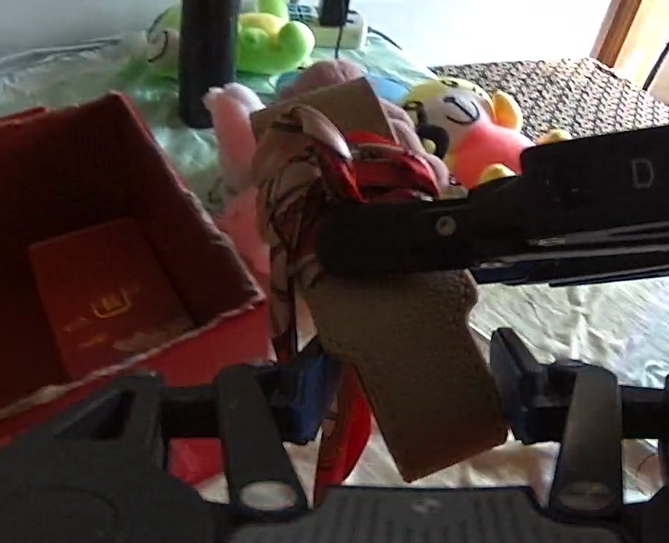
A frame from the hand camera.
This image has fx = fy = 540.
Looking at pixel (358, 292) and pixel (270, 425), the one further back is pixel (358, 292).
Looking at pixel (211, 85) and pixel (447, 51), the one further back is pixel (447, 51).
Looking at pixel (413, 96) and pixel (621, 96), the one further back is pixel (621, 96).
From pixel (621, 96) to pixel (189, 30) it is 44 inches.
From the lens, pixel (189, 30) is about 19 inches away.
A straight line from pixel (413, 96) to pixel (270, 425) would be 19 inches long.
